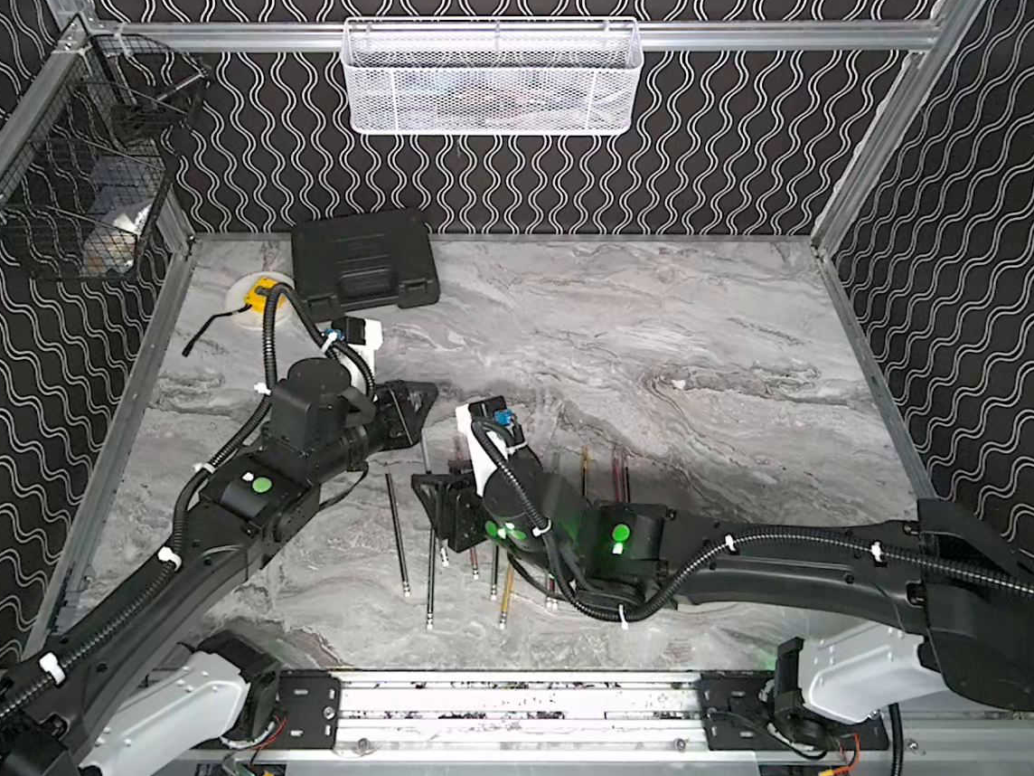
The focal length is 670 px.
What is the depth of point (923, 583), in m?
0.437
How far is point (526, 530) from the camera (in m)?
0.547
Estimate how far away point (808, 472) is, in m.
0.949
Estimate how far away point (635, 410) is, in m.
1.012
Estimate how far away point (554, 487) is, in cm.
55.5
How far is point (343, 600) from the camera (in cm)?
84.3
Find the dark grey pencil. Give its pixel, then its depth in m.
(396, 527), 0.891 m
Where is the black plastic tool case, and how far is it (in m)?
(379, 259), 1.141 m
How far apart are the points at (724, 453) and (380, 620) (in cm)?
52.4
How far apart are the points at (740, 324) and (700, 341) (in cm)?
8.3
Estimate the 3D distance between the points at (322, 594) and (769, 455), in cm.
64.2
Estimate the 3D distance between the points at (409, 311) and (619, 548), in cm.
62.6
